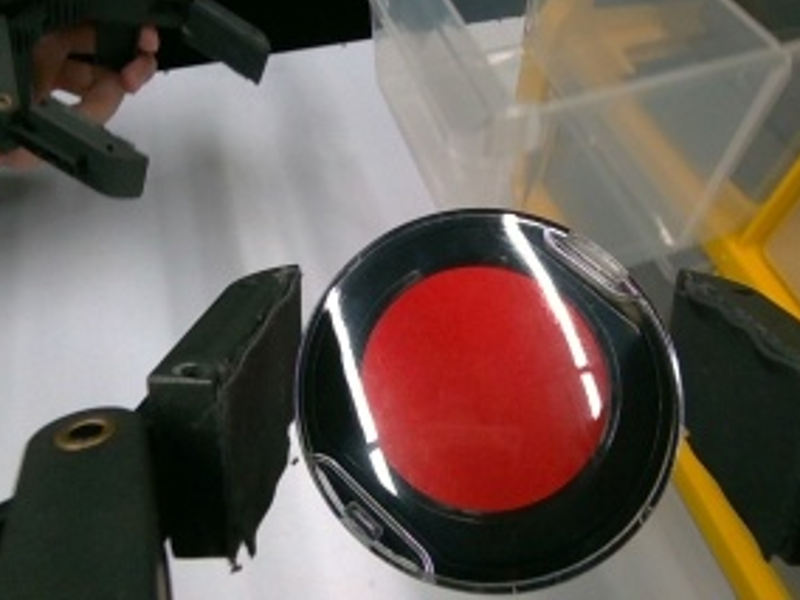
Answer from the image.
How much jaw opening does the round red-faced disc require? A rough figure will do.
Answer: About 0.03 m.
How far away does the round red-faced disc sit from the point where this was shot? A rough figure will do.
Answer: About 0.08 m.
